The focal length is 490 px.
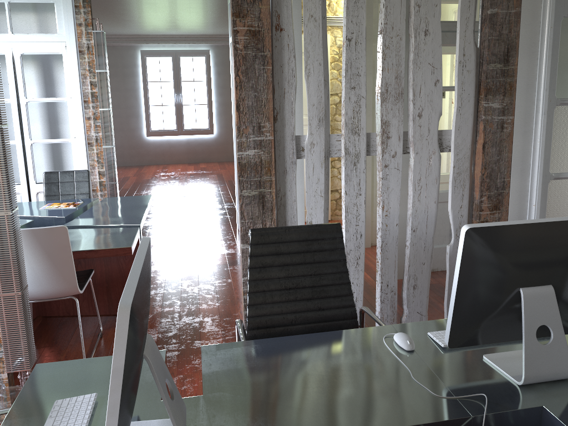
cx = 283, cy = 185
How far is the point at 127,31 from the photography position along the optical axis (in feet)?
34.8

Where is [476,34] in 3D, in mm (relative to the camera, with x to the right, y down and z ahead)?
(1609, -1260, 4101)

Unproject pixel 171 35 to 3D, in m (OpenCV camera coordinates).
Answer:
(-2.59, -3.43, 11.26)

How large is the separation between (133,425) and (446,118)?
5.94 metres

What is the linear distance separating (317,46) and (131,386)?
180 cm

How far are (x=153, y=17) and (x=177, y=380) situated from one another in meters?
7.43

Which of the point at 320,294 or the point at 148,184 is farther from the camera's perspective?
the point at 148,184

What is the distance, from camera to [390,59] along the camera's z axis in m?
2.45

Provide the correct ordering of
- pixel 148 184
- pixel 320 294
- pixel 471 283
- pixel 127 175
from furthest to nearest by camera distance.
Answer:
pixel 127 175, pixel 148 184, pixel 320 294, pixel 471 283

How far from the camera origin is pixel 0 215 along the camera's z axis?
2262mm

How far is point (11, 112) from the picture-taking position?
213 inches

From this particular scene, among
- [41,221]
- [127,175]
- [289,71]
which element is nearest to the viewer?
[289,71]

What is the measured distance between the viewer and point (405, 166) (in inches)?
161

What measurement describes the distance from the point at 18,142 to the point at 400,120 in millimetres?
4281

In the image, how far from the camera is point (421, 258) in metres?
2.67

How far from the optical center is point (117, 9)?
26.0ft

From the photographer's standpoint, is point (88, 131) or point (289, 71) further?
point (88, 131)

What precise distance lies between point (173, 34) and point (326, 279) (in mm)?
10123

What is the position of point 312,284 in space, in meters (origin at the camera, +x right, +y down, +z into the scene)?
(0.13, 0.44, 2.17)

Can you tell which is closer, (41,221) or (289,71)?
(289,71)

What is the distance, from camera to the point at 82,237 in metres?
3.39

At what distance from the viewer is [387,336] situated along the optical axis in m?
1.76

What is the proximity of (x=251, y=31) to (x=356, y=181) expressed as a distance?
2.97 ft
